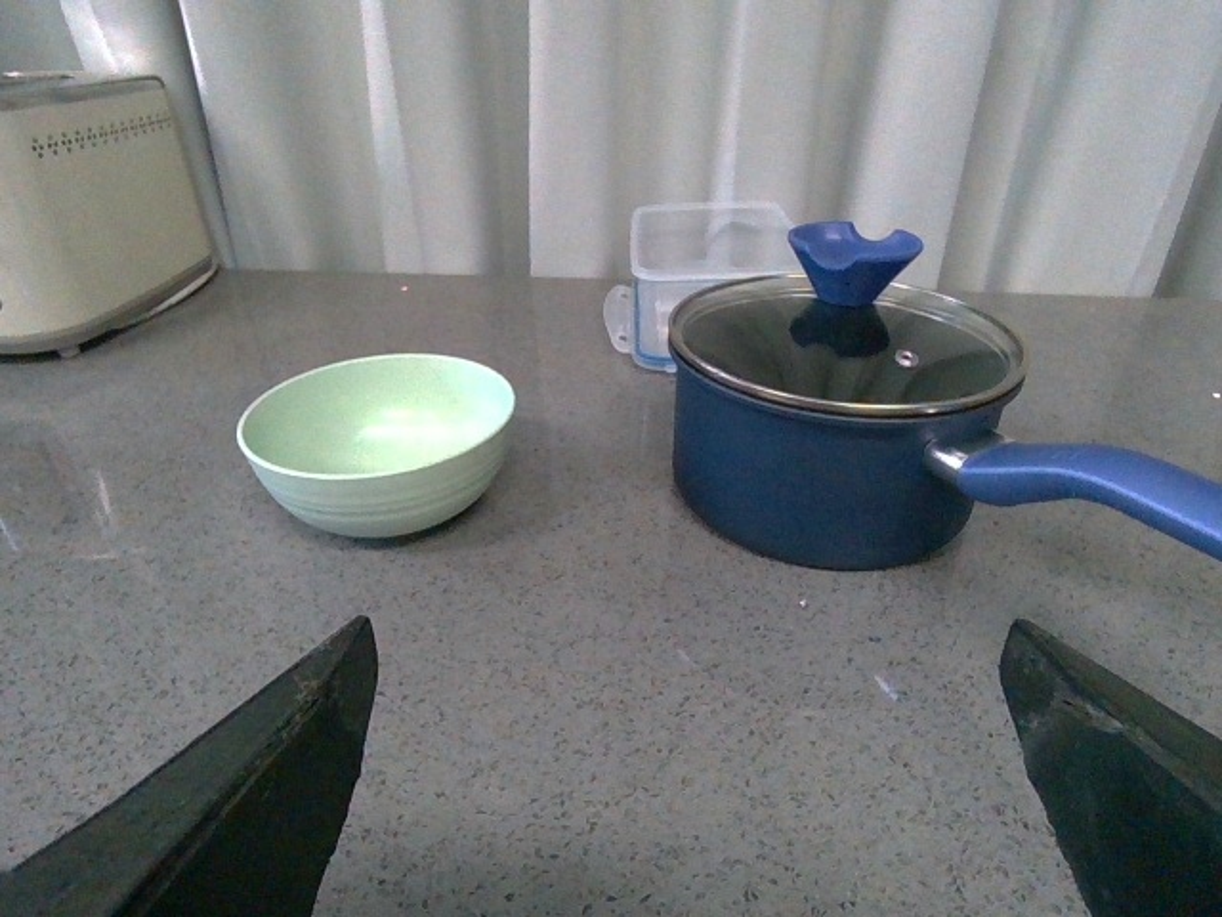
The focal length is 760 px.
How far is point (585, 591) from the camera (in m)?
0.349
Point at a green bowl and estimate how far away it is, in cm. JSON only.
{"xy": [377, 440], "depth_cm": 43.6}
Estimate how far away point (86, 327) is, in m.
0.585
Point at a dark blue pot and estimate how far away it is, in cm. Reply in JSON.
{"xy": [844, 423], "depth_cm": 31.2}
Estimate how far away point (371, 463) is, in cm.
42.9
